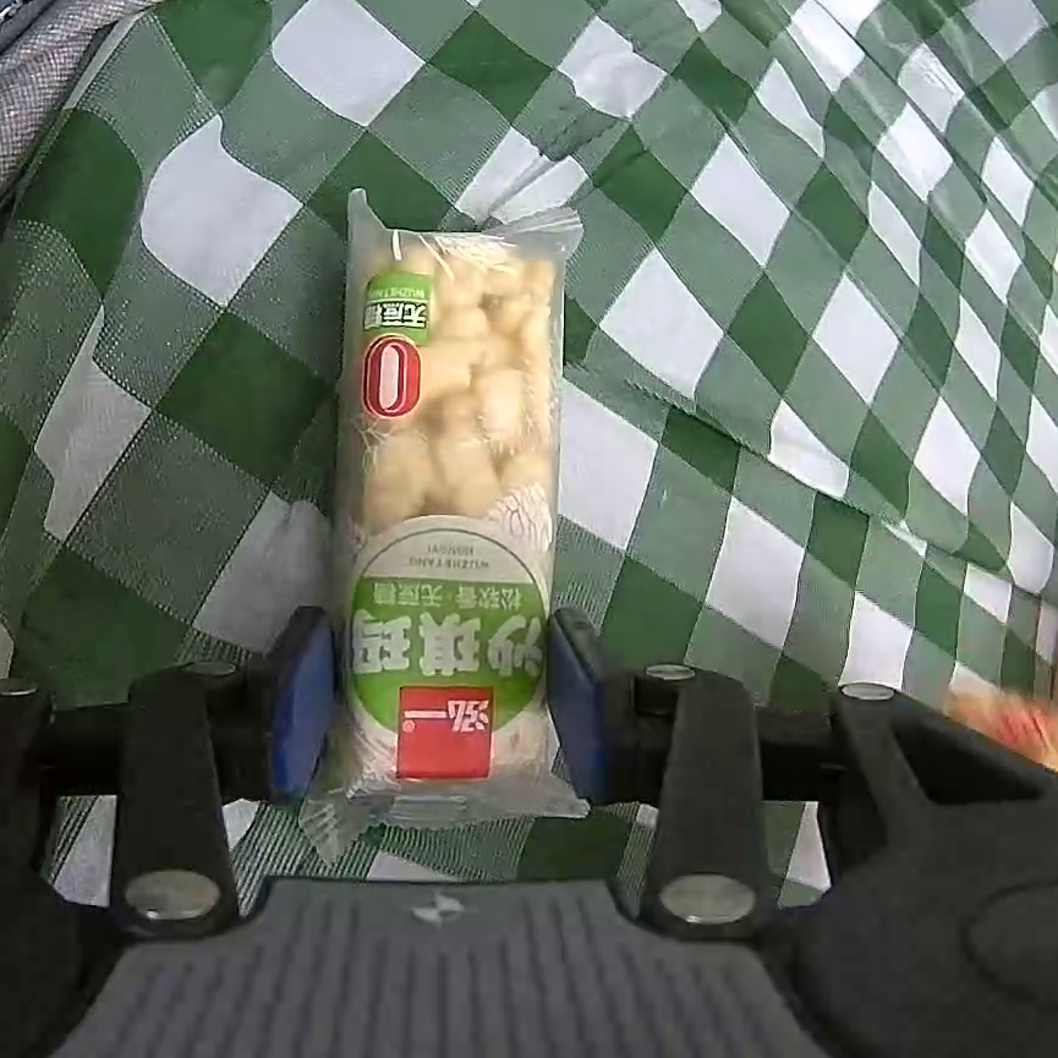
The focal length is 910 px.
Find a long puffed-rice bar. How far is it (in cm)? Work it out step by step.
Position in the image: (459, 426)
Edges: (441, 827), (487, 230)
Size in the image = sqrt((487 - 441)^2 + (827 - 230)^2) = 599 px
Real size: about 10.7 cm
Distance = focal length * real size / size in the image = 910 * 10.7 / 599 = 16.3 cm
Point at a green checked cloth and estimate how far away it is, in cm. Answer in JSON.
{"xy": [960, 81], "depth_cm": 35.9}
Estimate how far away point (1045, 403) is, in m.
0.339
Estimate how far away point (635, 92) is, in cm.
25.3
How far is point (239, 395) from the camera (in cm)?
18.1
